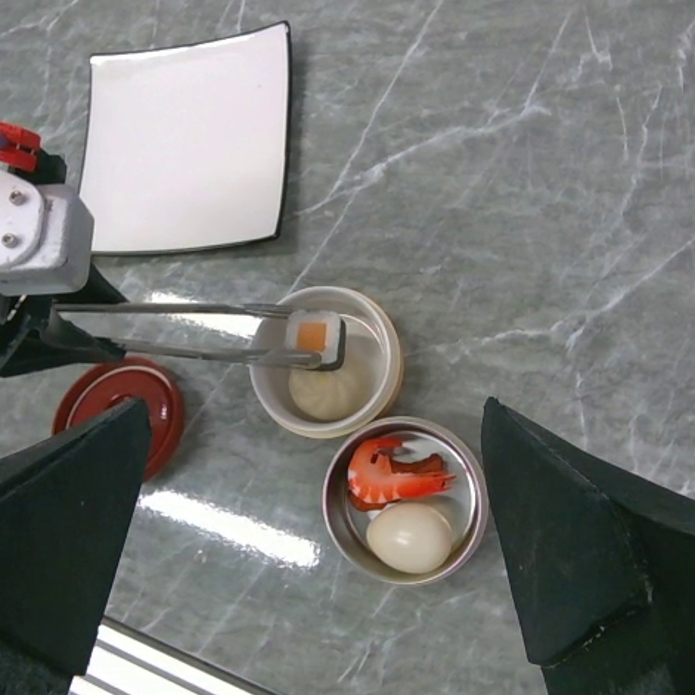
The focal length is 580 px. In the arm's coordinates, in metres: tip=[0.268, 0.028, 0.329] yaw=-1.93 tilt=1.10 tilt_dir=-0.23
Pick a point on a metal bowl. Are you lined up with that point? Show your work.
Metal bowl: at (464, 506)
Where the gripper would land if lowered vertically: (434, 446)
Error right in the picture ≈ 0.020 m
Error up in the picture ≈ -0.044 m
Picture right, in the arm's axes = (cos(yaw), sin(yaw)) = (cos(-1.93), sin(-1.93)) = (-0.352, -0.936)
Picture up, in the arm's axes = (-sin(yaw), cos(yaw)) = (0.936, -0.352)
Move = error right × picture right + error up × picture up = 0.020 × (-0.352, -0.936) + (-0.044) × (0.936, -0.352) = (-0.048, -0.003) m
New position = tip + move = (0.268, 0.028) + (-0.048, -0.003) = (0.220, 0.025) m
Distance to move = √((-0.048)² + (-0.003)²) = 0.048 m
Lined up (within 0.02 m)? 0.048 ≥ 0.02, so no
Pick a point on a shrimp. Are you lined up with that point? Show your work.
Shrimp: at (378, 478)
Where the gripper would land if lowered vertically: (434, 446)
Error right in the picture ≈ -0.037 m
Error up in the picture ≈ -0.024 m
Picture right, in the arm's axes = (cos(yaw), sin(yaw)) = (cos(-1.93), sin(-1.93)) = (-0.352, -0.936)
Picture up, in the arm's axes = (-sin(yaw), cos(yaw)) = (0.936, -0.352)
Move = error right × picture right + error up × picture up = -0.037 × (-0.352, -0.936) + (-0.024) × (0.936, -0.352) = (-0.009, 0.043) m
New position = tip + move = (0.268, 0.028) + (-0.009, 0.043) = (0.259, 0.071) m
Distance to move = √((-0.009)² + 0.043²) = 0.044 m
Lined up (within 0.02 m)? 0.044 ≥ 0.02, so no
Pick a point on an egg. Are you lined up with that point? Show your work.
Egg: at (412, 537)
Where the gripper would land if lowered vertically: (434, 446)
Error right in the picture ≈ -0.015 m
Error up in the picture ≈ -0.063 m
Picture right, in the arm's axes = (cos(yaw), sin(yaw)) = (cos(-1.93), sin(-1.93)) = (-0.352, -0.936)
Picture up, in the arm's axes = (-sin(yaw), cos(yaw)) = (0.936, -0.352)
Move = error right × picture right + error up × picture up = -0.015 × (-0.352, -0.936) + (-0.063) × (0.936, -0.352) = (-0.054, 0.036) m
New position = tip + move = (0.268, 0.028) + (-0.054, 0.036) = (0.214, 0.064) m
Distance to move = √((-0.054)² + 0.036²) = 0.065 m
Lined up (within 0.02 m)? 0.065 ≥ 0.02, so no
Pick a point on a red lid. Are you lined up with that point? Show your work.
Red lid: at (109, 382)
Where the gripper would land if lowered vertically: (434, 446)
Error right in the picture ≈ -0.284 m
Error up in the picture ≈ 0.058 m
Picture right, in the arm's axes = (cos(yaw), sin(yaw)) = (cos(-1.93), sin(-1.93)) = (-0.352, -0.936)
Picture up, in the arm's axes = (-sin(yaw), cos(yaw)) = (0.936, -0.352)
Move = error right × picture right + error up × picture up = -0.284 × (-0.352, -0.936) + 0.058 × (0.936, -0.352) = (0.154, 0.245) m
New position = tip + move = (0.268, 0.028) + (0.154, 0.245) = (0.422, 0.273) m
Distance to move = √(0.154² + 0.245²) = 0.289 m
Lined up (within 0.02 m)? 0.289 ≥ 0.02, so no
